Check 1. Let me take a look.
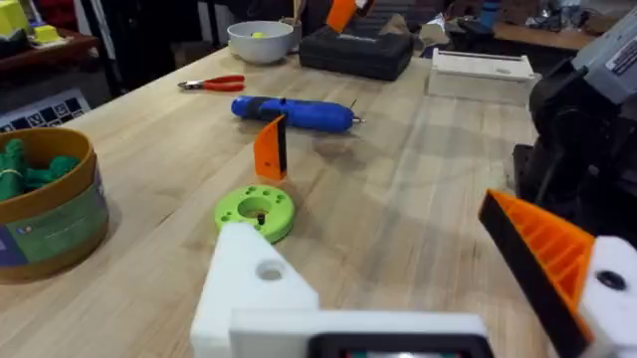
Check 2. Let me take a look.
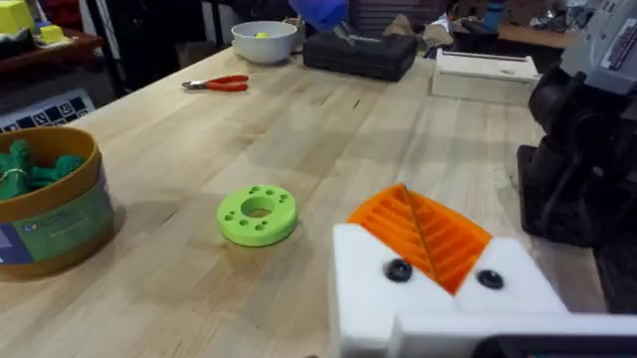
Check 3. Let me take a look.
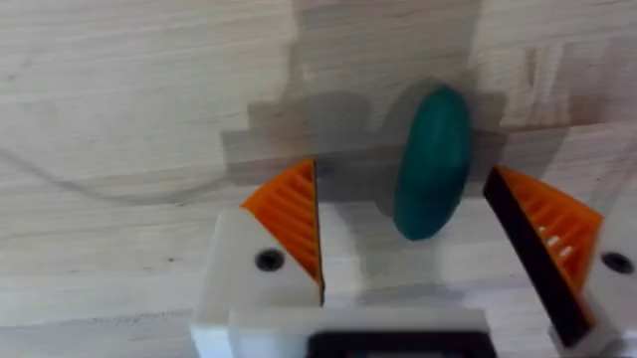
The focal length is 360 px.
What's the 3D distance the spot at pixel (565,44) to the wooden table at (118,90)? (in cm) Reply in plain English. They're about 20.7 centimeters apart.
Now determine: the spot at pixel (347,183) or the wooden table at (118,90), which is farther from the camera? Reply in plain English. The spot at pixel (347,183), I'd say.
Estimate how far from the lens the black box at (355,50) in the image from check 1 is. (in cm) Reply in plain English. Looks like 76.9 centimeters.
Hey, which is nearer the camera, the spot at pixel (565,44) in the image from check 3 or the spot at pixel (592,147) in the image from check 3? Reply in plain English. I'd say the spot at pixel (565,44) in the image from check 3.
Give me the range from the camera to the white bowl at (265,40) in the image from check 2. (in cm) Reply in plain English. The white bowl at (265,40) in the image from check 2 sits about 78.3 centimeters away.
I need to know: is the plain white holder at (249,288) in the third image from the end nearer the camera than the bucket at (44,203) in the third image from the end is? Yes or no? Yes
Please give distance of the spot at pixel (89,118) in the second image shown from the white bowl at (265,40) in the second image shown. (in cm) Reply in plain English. Around 37.9 centimeters.
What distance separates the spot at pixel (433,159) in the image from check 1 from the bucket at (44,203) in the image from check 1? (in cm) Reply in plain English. I get 46.4 centimeters.
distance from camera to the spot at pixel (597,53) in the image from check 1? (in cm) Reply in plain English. About 33.5 centimeters from the camera.
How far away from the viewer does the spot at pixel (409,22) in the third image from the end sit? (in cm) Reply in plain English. The spot at pixel (409,22) in the third image from the end sits about 156.1 centimeters away.
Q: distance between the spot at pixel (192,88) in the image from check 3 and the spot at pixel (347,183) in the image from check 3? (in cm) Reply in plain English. About 9.4 centimeters apart.
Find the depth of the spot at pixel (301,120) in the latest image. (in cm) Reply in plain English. Approximately 18.2 centimeters.
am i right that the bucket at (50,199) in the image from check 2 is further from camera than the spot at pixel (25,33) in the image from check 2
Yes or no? No
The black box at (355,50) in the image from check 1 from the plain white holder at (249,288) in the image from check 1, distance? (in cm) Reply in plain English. Approximately 72.8 centimeters.
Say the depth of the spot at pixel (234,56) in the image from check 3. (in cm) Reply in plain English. I'd estimate 16.3 centimeters.
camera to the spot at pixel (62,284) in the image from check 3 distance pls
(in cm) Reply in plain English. Estimated at 24.3 centimeters.
